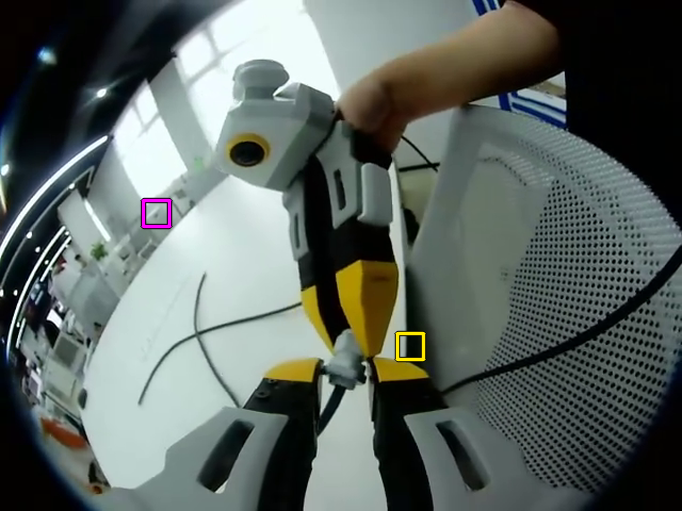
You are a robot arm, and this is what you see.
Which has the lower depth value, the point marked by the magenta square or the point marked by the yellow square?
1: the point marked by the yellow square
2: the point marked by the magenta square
1: the point marked by the yellow square
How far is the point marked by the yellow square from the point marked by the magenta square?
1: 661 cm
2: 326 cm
2: 326 cm
